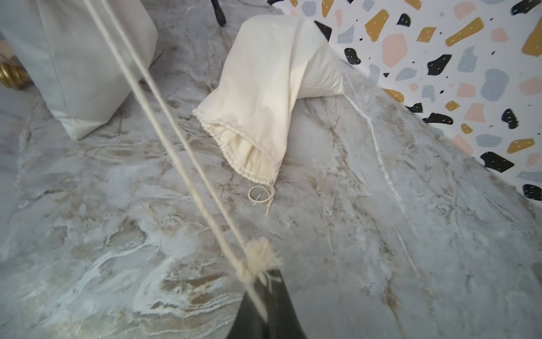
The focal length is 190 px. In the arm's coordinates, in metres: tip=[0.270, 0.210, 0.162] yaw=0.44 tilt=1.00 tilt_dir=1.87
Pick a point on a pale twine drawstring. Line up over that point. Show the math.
Pale twine drawstring: pixel (260, 265)
Going straight down, the gripper lands at: (268, 276)
Error right in the picture ≈ -0.005 m
Error up in the picture ≈ 0.003 m
Picture right, in the arm's axes = (cos(yaw), sin(yaw)) = (cos(0.44), sin(0.44)) = (0.905, 0.426)
Picture up, in the arm's axes = (-sin(yaw), cos(yaw)) = (-0.426, 0.905)
Move = error right × picture right + error up × picture up = -0.005 × (0.905, 0.426) + 0.003 × (-0.426, 0.905) = (-0.006, 0.001) m
New position = tip + move = (0.270, 0.210) + (-0.006, 0.001) = (0.264, 0.211) m
Length of the move = √((-0.006)² + 0.001²) = 0.006 m
Lined up already (within 0.02 m)? 0.006 < 0.02, so yes
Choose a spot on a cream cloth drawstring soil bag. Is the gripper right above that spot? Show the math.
Cream cloth drawstring soil bag: pixel (281, 65)
Going straight down, the gripper lands at: (268, 276)
Error right in the picture ≈ 0.029 m
Error up in the picture ≈ 0.244 m
Picture right, in the arm's axes = (cos(yaw), sin(yaw)) = (cos(0.44), sin(0.44)) = (0.905, 0.426)
Picture up, in the arm's axes = (-sin(yaw), cos(yaw)) = (-0.426, 0.905)
Move = error right × picture right + error up × picture up = 0.029 × (0.905, 0.426) + 0.244 × (-0.426, 0.905) = (-0.078, 0.233) m
New position = tip + move = (0.270, 0.210) + (-0.078, 0.233) = (0.192, 0.443) m
Length of the move = √((-0.078)² + 0.233²) = 0.246 m
Lined up (within 0.02 m)? 0.246 ≥ 0.02, so no
